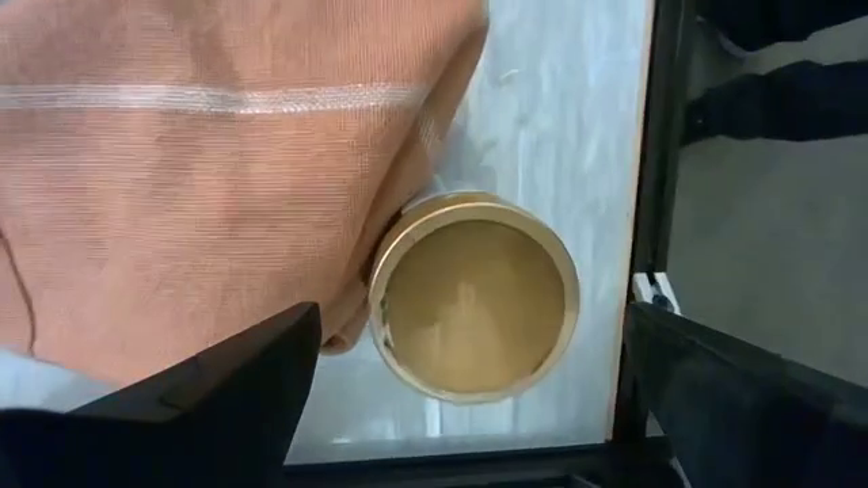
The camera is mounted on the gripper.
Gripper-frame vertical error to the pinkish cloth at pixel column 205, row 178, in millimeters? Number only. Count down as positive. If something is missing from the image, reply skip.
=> -30
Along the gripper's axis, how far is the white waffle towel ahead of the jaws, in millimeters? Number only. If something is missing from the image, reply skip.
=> skip
